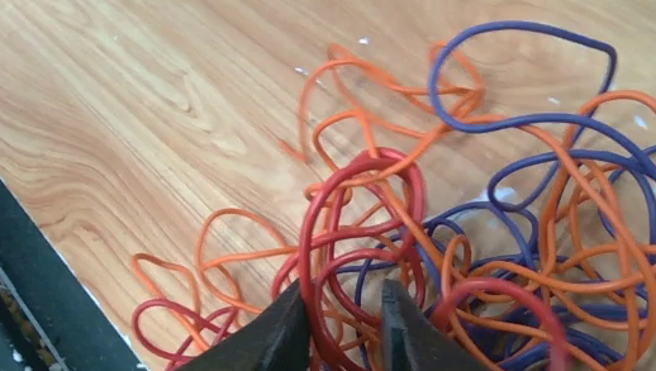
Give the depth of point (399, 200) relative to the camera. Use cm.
Somewhere near 14.7 centimetres.
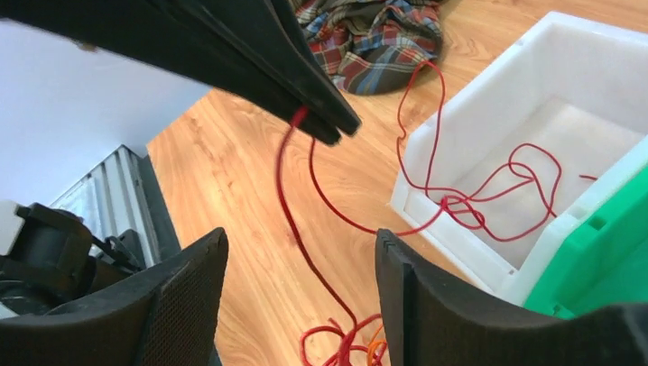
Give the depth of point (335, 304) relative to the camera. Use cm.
Somewhere near 31.9 centimetres.
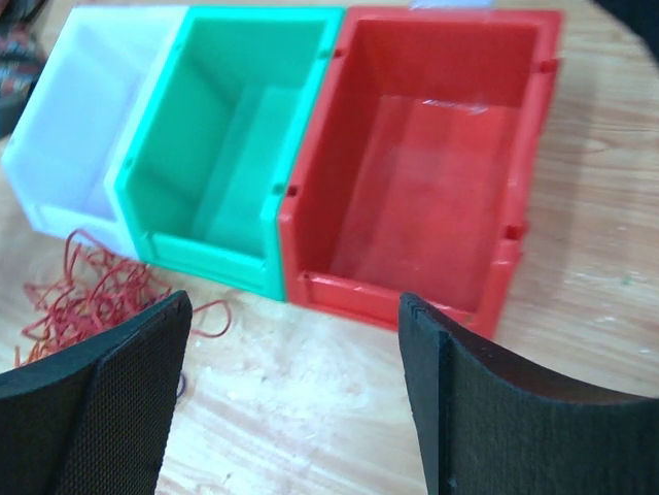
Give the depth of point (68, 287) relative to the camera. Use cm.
Somewhere near 37.0 centimetres.
